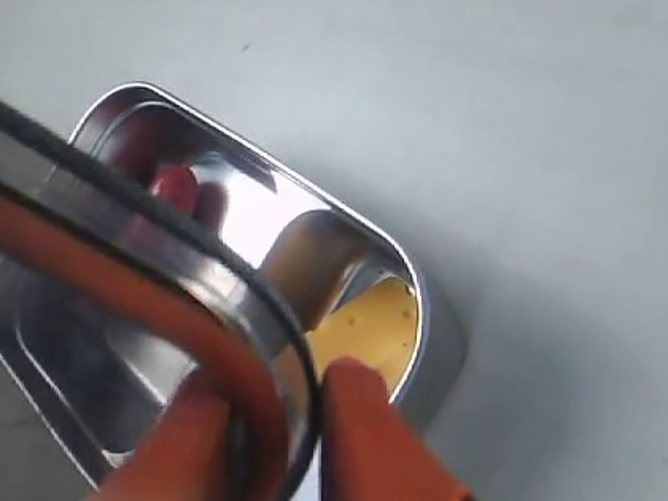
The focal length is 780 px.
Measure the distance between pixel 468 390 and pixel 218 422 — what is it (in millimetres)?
229

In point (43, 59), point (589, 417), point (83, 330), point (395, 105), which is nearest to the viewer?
point (589, 417)

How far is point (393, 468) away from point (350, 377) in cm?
2.4

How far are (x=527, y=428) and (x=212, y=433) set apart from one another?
0.739 feet

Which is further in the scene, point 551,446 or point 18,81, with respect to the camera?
point 18,81

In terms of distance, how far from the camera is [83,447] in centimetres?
33.9

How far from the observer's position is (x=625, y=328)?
0.29 metres

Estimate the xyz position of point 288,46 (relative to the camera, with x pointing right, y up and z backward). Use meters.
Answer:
(-0.024, 0.108, -0.409)

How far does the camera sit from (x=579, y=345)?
0.29 metres

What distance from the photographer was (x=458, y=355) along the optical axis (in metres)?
0.32

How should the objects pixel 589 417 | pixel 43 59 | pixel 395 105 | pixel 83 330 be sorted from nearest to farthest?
1. pixel 589 417
2. pixel 395 105
3. pixel 83 330
4. pixel 43 59

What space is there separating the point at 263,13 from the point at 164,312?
358 millimetres

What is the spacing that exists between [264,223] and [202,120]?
69mm

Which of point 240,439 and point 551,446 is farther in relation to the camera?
point 551,446

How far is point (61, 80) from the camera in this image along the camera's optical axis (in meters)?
0.51

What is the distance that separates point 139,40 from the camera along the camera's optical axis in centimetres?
47.9

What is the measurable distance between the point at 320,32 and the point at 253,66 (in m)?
0.04

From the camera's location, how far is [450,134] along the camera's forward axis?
0.34 meters

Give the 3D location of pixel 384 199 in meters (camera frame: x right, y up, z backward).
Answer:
(0.023, 0.023, -0.355)

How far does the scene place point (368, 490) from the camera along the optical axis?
0.275 ft

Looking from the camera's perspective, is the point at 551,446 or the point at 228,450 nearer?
the point at 228,450

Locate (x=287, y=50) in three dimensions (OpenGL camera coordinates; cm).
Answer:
(-2.5, 10.6, -40.9)

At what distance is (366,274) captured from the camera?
0.35m
